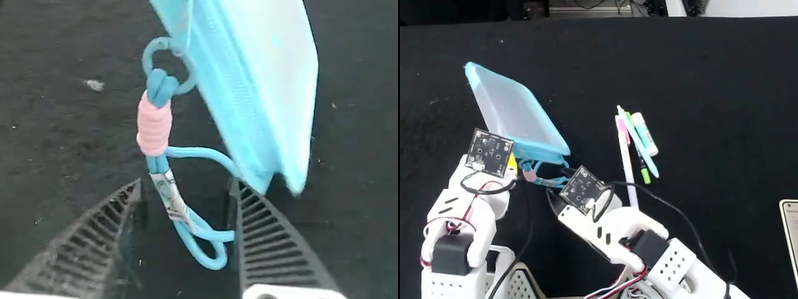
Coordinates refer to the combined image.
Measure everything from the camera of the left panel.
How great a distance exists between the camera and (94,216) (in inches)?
4.14

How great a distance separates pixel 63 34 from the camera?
0.28 meters

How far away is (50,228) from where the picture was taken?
19.9cm

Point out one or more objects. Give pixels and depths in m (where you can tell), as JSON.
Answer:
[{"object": "pink wrap", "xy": [154, 125], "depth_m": 0.114}, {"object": "blue cord", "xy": [182, 216]}]

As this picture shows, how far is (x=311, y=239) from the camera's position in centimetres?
21.7

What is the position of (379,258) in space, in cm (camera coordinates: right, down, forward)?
(10.8, 6.5, 21.7)

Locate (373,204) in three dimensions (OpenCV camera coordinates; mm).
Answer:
(114, 36, 236)

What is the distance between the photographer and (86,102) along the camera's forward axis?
0.818 feet

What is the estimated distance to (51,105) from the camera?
0.803 ft

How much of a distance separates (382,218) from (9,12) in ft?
1.08

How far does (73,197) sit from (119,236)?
0.410 ft

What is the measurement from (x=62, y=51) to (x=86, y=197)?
0.13 meters

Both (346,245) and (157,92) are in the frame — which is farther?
(346,245)

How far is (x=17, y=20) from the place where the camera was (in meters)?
0.29

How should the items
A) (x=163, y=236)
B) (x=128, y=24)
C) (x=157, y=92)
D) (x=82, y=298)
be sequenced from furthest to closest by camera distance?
1. (x=128, y=24)
2. (x=163, y=236)
3. (x=157, y=92)
4. (x=82, y=298)

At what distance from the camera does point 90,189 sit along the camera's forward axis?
216 mm

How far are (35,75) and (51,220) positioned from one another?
0.390 ft

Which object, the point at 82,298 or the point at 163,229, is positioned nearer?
the point at 82,298
